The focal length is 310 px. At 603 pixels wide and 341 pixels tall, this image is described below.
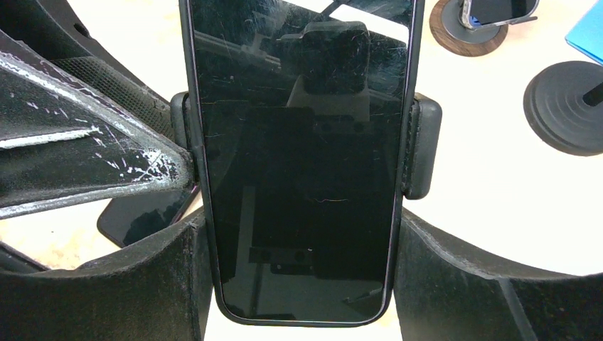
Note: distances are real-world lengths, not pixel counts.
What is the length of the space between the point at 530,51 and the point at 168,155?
17.25 inches

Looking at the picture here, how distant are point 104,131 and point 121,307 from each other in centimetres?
6.5

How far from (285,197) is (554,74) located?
0.39 m

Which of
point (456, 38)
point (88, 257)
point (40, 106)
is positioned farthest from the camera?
point (456, 38)

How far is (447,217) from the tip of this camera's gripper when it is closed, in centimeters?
23.2

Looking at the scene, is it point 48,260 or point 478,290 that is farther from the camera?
point 48,260

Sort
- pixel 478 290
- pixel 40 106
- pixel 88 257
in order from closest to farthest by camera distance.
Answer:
pixel 478 290 < pixel 40 106 < pixel 88 257

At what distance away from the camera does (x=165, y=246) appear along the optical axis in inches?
3.46

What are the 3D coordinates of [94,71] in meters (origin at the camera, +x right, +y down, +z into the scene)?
(-0.089, -0.044, 0.128)

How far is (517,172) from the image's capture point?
13.14 inches

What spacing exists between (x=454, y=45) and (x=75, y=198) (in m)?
0.40

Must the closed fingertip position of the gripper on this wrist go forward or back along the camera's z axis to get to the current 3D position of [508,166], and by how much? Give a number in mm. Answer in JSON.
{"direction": "forward", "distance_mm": 186}

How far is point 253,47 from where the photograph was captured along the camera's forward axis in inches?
3.78

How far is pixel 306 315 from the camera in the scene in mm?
127

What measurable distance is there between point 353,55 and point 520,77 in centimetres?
36.6

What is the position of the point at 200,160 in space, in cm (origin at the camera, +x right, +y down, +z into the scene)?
(-3.8, -0.5, 10.9)

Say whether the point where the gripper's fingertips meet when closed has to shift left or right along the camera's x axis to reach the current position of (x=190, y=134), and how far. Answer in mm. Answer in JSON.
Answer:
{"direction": "left", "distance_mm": 40}

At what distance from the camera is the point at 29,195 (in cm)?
10.9

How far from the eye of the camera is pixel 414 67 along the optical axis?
9.7cm

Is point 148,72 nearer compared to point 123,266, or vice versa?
point 123,266

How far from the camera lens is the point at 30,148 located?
104mm

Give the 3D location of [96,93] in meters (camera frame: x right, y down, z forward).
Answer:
(-0.072, -0.028, 0.104)

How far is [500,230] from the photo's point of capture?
0.32m

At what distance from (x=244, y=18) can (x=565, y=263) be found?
379 millimetres

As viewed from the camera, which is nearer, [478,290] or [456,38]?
[478,290]

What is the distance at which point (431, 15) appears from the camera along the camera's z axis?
0.38 m

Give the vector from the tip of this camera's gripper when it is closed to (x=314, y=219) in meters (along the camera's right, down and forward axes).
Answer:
(0.004, 0.001, -0.035)
